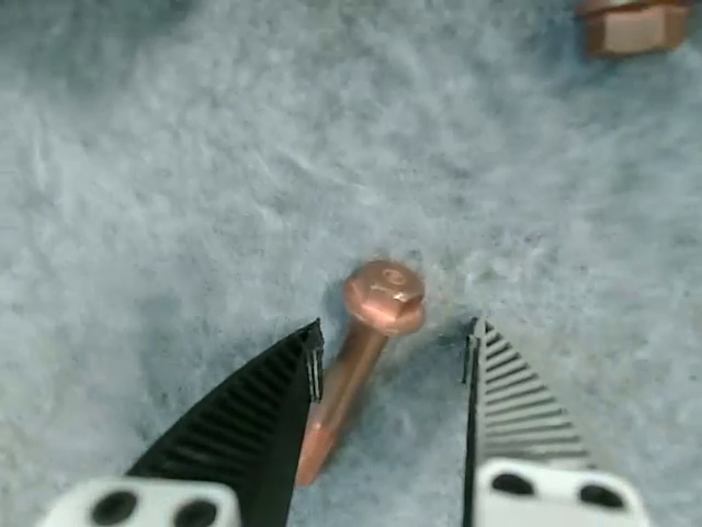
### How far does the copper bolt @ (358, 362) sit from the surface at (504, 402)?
42 mm

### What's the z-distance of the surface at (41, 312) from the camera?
148 mm

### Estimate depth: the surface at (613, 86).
101 mm

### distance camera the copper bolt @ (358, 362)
125 mm

